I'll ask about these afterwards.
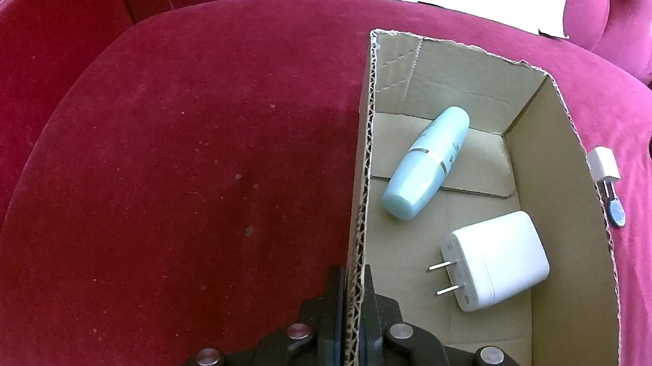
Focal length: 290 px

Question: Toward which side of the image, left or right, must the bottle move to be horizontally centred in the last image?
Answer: Left.

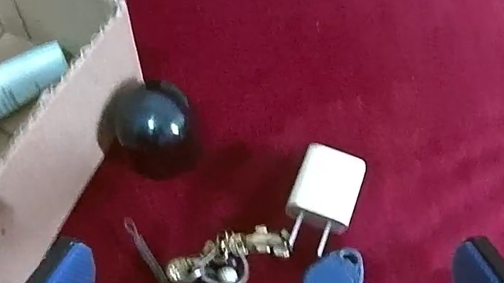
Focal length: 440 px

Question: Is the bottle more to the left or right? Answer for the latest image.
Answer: Left.

